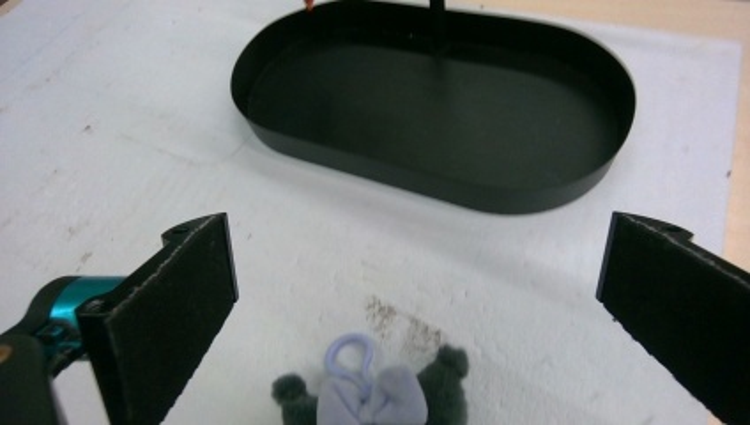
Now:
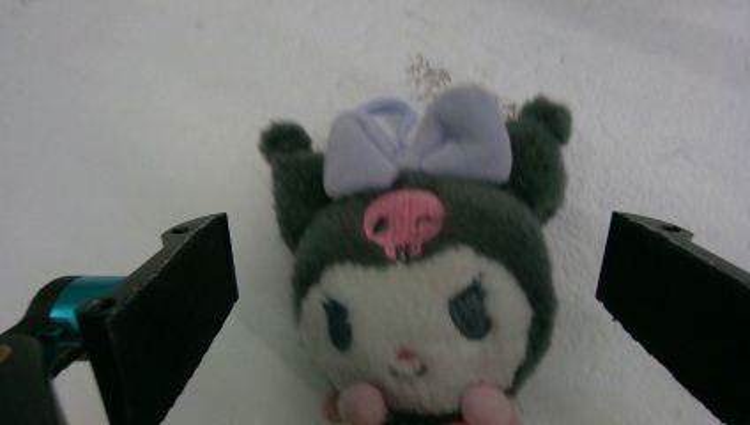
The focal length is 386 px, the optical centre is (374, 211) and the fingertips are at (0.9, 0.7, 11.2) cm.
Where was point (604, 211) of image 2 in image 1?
[503, 409]
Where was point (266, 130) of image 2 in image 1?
[276, 382]
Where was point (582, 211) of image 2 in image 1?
[490, 410]
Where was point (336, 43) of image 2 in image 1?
[316, 287]
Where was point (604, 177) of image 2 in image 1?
[500, 383]
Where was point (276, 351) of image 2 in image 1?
out of view
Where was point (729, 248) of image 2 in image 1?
out of view
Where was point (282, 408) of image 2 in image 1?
out of view
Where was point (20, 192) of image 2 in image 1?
out of view
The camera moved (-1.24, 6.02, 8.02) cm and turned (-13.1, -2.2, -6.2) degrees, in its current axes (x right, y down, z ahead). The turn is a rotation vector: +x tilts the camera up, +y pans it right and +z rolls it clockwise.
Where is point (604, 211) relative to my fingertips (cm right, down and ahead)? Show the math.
In image 1: (503, 409)
Lens distortion: small
With the camera's turn undone = (503, 409) rotated by (13.1, 2.2, 6.2) degrees = (492, 322)
Parallax in x = 492 - 604 = -112 px
Pixels from centre = 492 - 374 = 118 px
Depth = (focal length · move right - pixels from centre · move ahead) / parallax = (386 · (-1.24) - 118 · 8.02) / (-112) = (-478.64 - 946.36) / (-112) = -1425 / (-112) = 12.7 cm
Right of the camera = (x - centre x) · depth / focal length = (604 - 374) · 12.7 / 386 = 7.6 cm
Down from the camera = (y - centre y) · depth / focal length = (211 - 211) · 12.7 / 386 = 0.0 cm
From the fingertips = (right, down, depth) - fingertips = (7.6, 0.0, 12.7) - (0.9, 0.7, 11.2) = (6.7, -0.7, 1.5) cm
Would the fingertips close on that exact spot? no
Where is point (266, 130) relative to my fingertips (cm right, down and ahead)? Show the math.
In image 1: (276, 382)
Lens distortion: small
With the camera's turn undone = (276, 382) rotated by (13.1, 2.2, 6.2) degrees = (286, 274)
Parallax in y = 274 - 130 = 144 px
Pixels from centre = 274 - 211 = 63 px
Depth = (focal length · move down - pixels from centre · move ahead) / parallax = (386 · 6.02 - 63 · 8.02) / 144 = (2323.72 - 505.26) / 144 = 1818.46 / 144 = 12.6 cm
Right of the camera = (x - centre x) · depth / focal length = (266 - 374) · 12.6 / 386 = -3.5 cm
Down from the camera = (y - centre y) · depth / focal length = (130 - 211) · 12.6 / 386 = -2.6 cm
From the fingertips = (right, down, depth) - fingertips = (-3.5, -2.6, 12.6) - (0.9, 0.7, 11.2) = (-4.4, -3.3, 1.4) cm
Would the fingertips close on that exact spot? no
